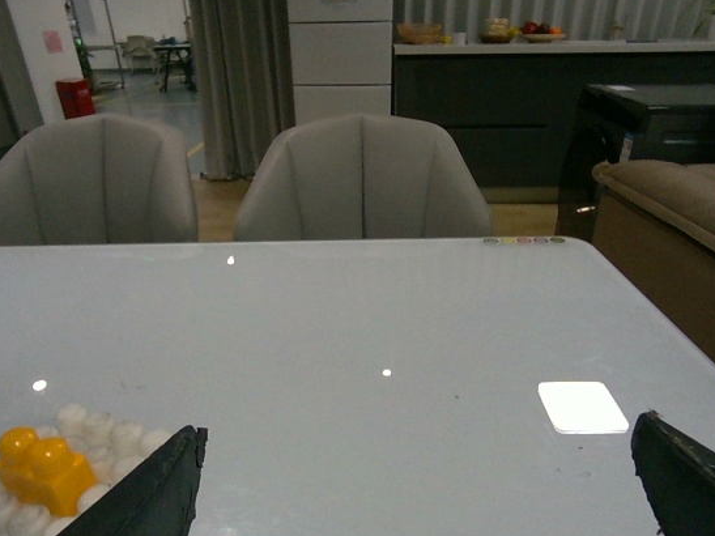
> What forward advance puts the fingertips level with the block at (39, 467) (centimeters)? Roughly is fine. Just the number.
18
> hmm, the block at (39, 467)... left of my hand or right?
left
